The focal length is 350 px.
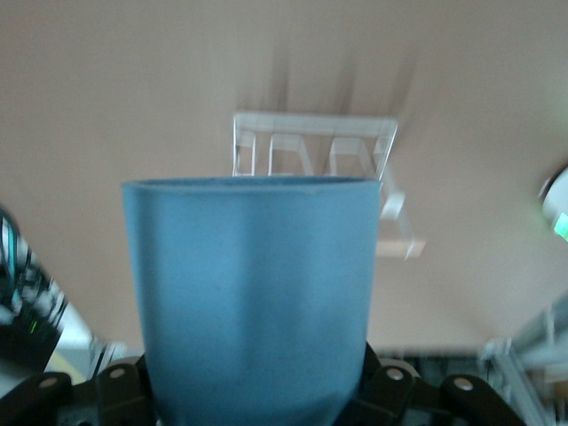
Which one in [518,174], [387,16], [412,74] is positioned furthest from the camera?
[518,174]

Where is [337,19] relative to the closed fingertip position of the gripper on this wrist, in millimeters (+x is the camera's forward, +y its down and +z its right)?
(226, -287, 69)

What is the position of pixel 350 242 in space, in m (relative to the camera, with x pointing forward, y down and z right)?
(0.091, 0.007, 0.017)

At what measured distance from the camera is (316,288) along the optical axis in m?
0.088

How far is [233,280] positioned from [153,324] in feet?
0.104

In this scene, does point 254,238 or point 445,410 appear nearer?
point 254,238

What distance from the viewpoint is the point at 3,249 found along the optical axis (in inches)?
25.05

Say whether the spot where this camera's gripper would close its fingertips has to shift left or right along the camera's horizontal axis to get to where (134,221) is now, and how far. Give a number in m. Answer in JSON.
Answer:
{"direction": "left", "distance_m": 0.029}

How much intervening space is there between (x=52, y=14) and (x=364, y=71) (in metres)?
0.364

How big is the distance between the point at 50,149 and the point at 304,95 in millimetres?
382

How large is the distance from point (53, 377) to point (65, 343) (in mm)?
1049

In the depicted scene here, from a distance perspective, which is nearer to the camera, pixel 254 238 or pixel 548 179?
pixel 254 238

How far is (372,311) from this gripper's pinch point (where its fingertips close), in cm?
75.6

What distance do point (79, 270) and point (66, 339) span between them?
0.364 metres

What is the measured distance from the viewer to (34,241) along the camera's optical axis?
647 mm

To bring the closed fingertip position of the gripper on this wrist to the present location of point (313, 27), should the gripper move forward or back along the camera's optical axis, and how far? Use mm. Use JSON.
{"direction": "forward", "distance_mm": 232}

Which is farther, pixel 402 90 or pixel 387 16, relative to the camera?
pixel 402 90

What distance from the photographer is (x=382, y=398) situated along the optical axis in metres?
0.097

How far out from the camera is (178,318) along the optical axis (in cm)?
8.8

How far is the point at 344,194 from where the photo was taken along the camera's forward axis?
85 millimetres

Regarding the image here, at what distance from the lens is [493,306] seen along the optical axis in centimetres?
86.5

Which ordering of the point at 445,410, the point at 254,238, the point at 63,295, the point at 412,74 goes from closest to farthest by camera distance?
the point at 254,238 → the point at 445,410 → the point at 412,74 → the point at 63,295

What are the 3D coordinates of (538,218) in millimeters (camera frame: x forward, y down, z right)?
(637, 4, 470)

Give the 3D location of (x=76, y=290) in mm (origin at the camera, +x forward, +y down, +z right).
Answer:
(767, 166, -472)

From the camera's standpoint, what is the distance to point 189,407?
0.310ft

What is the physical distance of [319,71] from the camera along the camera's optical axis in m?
0.432

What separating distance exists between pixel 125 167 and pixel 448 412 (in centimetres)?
54.0
